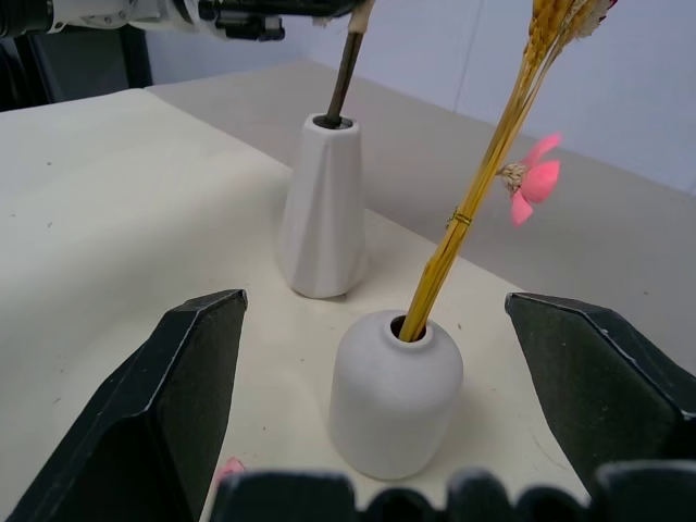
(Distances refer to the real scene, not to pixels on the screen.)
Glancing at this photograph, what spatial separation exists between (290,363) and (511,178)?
0.199 m

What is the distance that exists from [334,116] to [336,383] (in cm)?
18.4

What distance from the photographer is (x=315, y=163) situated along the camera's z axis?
305 millimetres

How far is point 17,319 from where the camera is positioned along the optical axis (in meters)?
0.314

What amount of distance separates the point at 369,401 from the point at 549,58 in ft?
0.582

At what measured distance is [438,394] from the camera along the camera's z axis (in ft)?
0.703

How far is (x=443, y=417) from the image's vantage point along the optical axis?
22.3 centimetres

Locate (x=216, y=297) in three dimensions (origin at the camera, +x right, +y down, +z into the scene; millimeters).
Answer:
(-27, 8, 91)

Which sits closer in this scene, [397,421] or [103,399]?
[103,399]

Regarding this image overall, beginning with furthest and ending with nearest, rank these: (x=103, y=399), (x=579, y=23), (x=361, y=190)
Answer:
(x=361, y=190) → (x=579, y=23) → (x=103, y=399)

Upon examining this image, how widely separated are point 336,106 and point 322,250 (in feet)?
0.354

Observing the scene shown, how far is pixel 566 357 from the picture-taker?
0.079 m

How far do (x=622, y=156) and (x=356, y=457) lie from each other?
0.632 m

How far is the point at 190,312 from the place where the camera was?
76 mm

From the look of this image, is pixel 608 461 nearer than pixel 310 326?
Yes

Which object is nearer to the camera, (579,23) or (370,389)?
(579,23)

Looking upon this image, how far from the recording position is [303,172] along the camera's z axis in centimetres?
31.5

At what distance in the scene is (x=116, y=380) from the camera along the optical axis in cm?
6.2

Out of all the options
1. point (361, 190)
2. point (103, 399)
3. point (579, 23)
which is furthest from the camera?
point (361, 190)

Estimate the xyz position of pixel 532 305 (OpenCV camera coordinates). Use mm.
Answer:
(40, 10, 92)

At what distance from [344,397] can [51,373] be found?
0.666 feet

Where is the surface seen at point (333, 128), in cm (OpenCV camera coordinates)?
(-0.8, -9.6, 31.2)

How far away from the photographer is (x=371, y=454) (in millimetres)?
236
